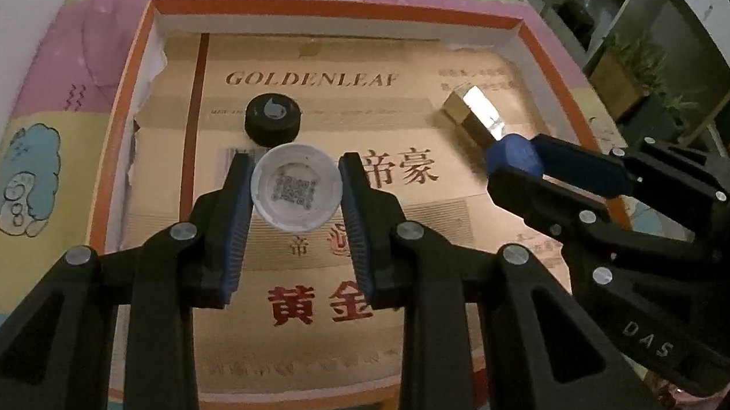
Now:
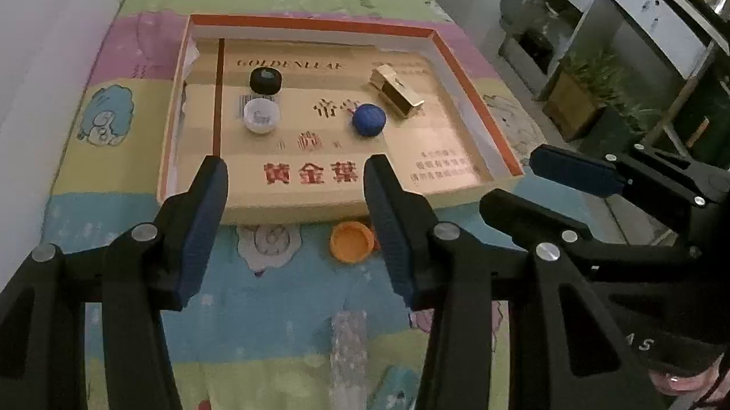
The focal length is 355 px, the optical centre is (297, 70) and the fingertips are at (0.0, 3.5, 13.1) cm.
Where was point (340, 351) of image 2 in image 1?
out of view
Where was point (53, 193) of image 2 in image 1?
out of view
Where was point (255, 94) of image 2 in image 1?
[254, 146]
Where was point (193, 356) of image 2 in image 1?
out of view
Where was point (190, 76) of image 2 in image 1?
[147, 108]
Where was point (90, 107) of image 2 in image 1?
[5, 164]
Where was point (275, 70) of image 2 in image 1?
[289, 98]
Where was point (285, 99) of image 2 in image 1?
[306, 154]
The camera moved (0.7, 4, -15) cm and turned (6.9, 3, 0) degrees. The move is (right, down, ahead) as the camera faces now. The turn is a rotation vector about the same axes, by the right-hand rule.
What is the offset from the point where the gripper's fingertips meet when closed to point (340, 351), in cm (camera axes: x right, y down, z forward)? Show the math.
Same point in image 1: out of view, so can't triangulate
Estimated depth ≈ 15.9 cm
Right of the camera ≈ 2.6 cm
Down from the camera ≈ 16.5 cm
Offset = (right, down, depth) - fingertips = (2.6, 16.5, 15.9) - (0.0, 3.5, 13.1) = (2.6, 13.0, 2.8) cm
Between the fingers? no
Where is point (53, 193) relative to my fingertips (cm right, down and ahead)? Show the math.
Same point in image 1: out of view, so can't triangulate
Estimated depth ≈ 21.6 cm
Right of the camera ≈ -19.0 cm
Down from the camera ≈ 9.6 cm
Offset = (right, down, depth) - fingertips = (-19.0, 9.6, 21.6) - (0.0, 3.5, 13.1) = (-19.0, 6.1, 8.5) cm
Between the fingers? no
